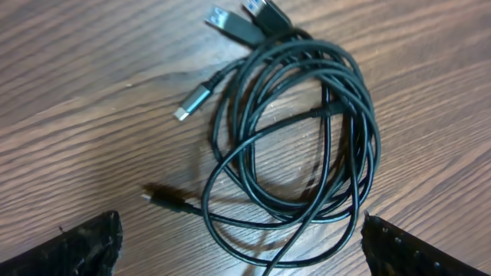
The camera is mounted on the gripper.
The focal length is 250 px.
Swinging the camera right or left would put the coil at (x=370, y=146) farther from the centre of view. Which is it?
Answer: left
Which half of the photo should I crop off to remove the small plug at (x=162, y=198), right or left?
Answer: left
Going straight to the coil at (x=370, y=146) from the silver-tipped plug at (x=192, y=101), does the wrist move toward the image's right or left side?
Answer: right
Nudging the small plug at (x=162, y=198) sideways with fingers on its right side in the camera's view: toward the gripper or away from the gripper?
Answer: away from the gripper
